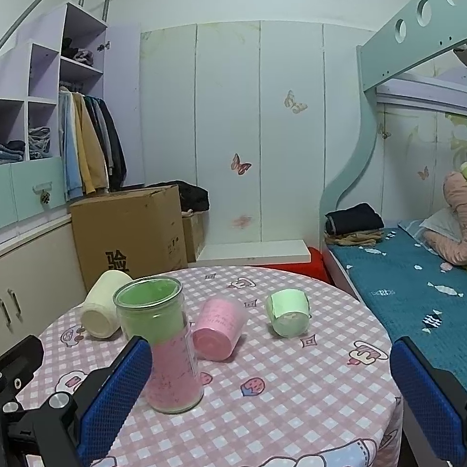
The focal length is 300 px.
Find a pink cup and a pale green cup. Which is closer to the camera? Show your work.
Pink cup: pixel (217, 336), depth ~ 34.4 cm
Pale green cup: pixel (289, 312), depth ~ 38.3 cm
Compare the depths: 34.4 < 38.3
Closer: pink cup
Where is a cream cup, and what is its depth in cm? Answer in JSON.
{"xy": [103, 306], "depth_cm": 38.1}
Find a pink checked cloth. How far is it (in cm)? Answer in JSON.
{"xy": [293, 424], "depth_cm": 25.9}
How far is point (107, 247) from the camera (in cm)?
114.3
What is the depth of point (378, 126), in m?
1.668
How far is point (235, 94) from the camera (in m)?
1.594
